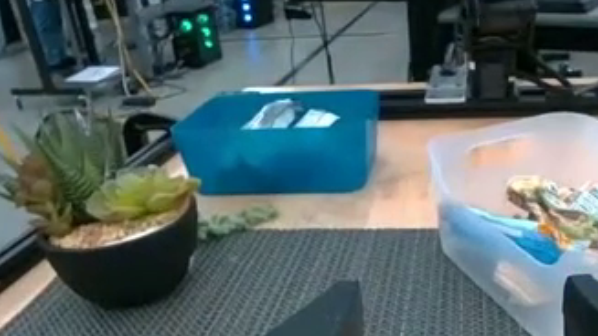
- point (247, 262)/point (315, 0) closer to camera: point (247, 262)
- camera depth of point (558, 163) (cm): 44
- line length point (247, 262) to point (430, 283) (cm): 14
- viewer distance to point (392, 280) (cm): 40
